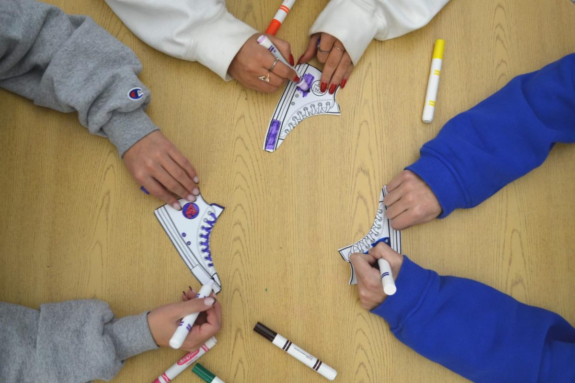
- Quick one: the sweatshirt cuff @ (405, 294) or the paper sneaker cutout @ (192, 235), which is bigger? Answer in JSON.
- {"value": "paper sneaker cutout"}
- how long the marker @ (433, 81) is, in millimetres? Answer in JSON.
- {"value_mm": 133}
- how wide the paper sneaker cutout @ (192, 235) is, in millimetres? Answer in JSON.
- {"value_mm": 89}
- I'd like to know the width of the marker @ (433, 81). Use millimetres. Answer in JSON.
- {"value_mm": 17}
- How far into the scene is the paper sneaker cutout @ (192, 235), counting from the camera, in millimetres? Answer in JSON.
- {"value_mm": 991}
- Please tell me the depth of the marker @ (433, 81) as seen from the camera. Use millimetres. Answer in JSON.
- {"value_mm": 1046}
